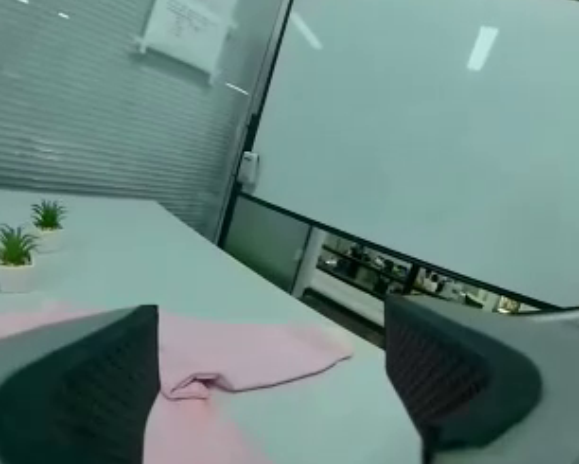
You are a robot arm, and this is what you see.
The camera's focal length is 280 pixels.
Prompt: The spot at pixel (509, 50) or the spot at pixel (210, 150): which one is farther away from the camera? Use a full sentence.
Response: Comparing the spot at pixel (210, 150) and the spot at pixel (509, 50), the more distant object is the spot at pixel (210, 150).

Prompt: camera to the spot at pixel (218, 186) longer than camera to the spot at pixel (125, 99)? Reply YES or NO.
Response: YES.

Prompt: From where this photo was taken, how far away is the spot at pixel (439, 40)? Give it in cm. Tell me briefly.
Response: The spot at pixel (439, 40) sits 69.3 cm from the camera.

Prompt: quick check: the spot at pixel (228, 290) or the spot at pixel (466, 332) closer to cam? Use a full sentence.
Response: Comparing the spot at pixel (228, 290) with the spot at pixel (466, 332), the nearer to the camera is the spot at pixel (466, 332).

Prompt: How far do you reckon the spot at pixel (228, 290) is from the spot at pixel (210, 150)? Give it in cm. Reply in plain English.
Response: Straight-line distance, the spot at pixel (228, 290) to the spot at pixel (210, 150): 75.9 cm.

